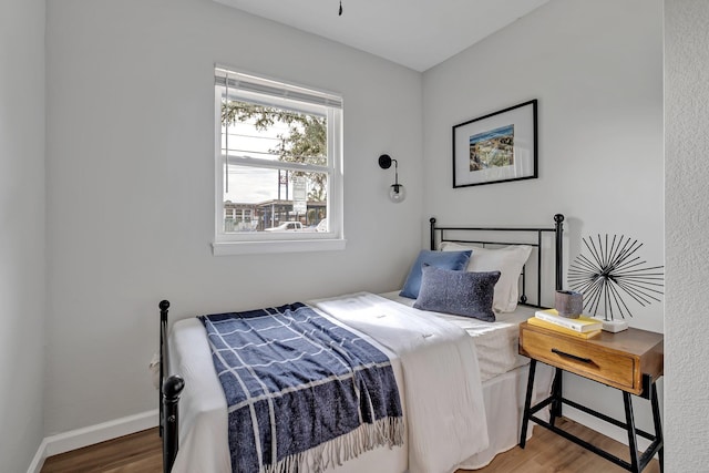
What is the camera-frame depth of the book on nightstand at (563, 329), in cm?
172.8
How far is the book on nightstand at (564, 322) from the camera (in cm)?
170.2
